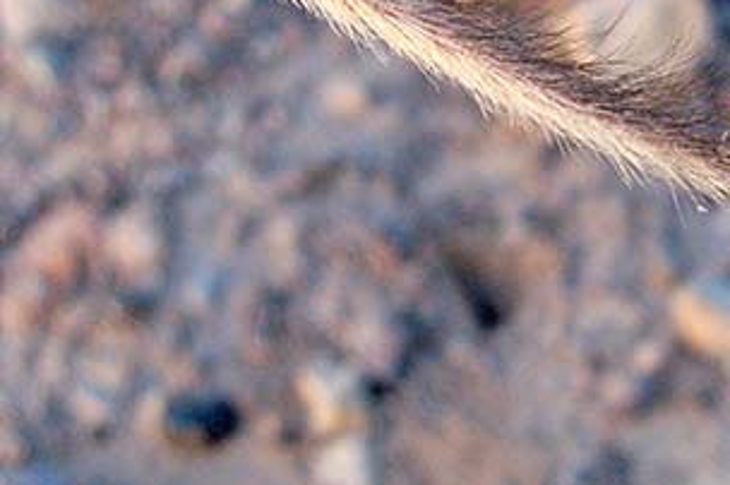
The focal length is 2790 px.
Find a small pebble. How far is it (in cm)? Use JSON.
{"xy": [644, 20], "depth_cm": 21.0}
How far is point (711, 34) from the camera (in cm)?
21.1
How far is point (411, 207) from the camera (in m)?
0.21
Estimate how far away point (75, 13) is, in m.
0.21
